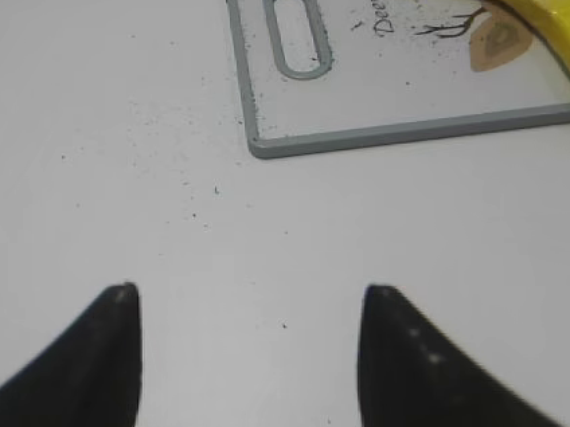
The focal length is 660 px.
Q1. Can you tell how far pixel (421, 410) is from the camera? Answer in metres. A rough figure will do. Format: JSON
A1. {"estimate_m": 0.09}

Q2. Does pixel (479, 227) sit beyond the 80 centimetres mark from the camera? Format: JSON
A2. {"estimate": false}

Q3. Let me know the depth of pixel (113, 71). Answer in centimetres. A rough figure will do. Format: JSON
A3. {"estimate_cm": 46}

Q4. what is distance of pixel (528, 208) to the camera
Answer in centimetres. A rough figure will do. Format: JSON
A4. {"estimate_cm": 40}

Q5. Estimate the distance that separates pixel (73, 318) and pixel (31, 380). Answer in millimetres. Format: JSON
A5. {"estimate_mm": 292}

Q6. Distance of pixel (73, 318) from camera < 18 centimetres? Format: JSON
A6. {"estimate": false}

